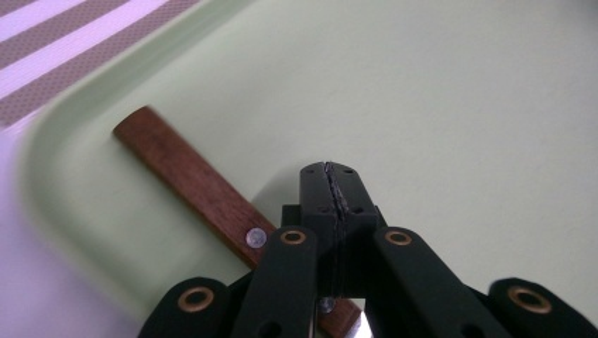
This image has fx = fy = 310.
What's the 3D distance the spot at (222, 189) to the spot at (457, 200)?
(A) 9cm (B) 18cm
A
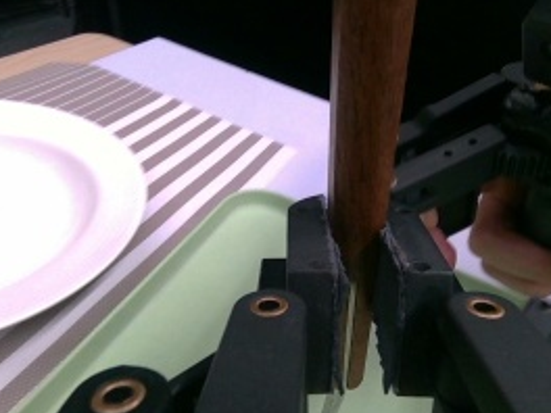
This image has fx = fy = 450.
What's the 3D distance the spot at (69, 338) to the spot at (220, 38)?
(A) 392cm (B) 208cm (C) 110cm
C
